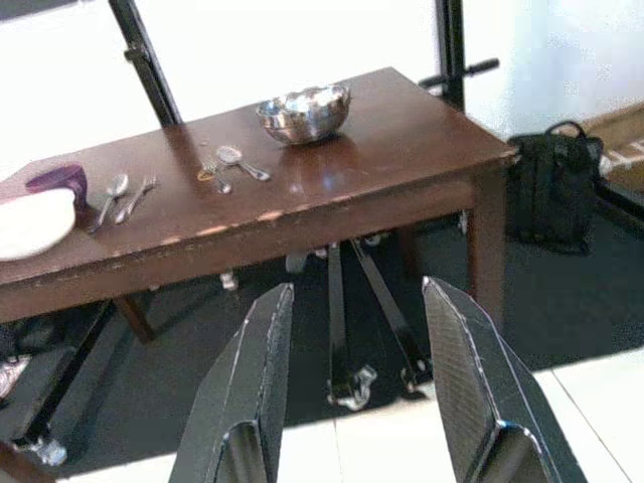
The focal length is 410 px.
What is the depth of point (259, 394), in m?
0.07
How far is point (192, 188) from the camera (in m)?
0.63
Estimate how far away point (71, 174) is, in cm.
65.6
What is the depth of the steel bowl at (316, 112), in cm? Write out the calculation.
True size ~ 13.5 cm
Edge pixels: (264, 126), (348, 105)
Size in the image = sqrt((348 - 264)**2 + (126 - 105)**2) = 87 px
Distance from the camera = focal length * true size / size in the image = 410 * 13.5 / 87 = 63.6 cm
